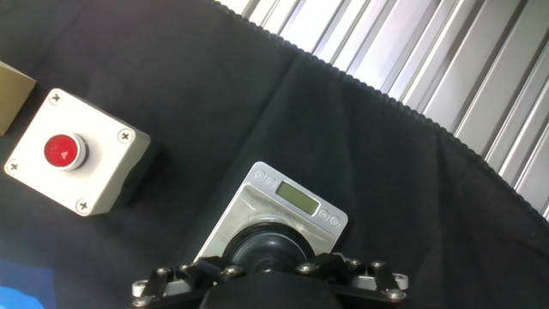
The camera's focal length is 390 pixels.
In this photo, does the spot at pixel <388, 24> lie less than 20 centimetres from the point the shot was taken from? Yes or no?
No.
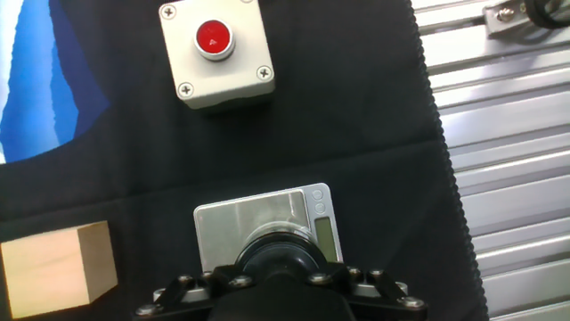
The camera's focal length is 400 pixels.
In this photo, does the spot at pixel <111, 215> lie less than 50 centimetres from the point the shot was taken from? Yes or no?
Yes.
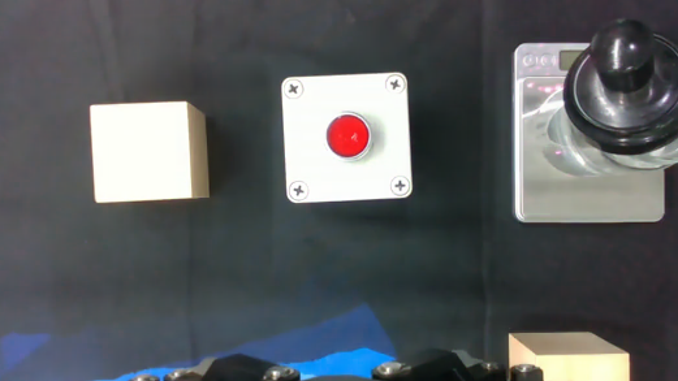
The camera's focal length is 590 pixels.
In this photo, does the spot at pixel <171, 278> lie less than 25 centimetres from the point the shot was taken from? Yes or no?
No.
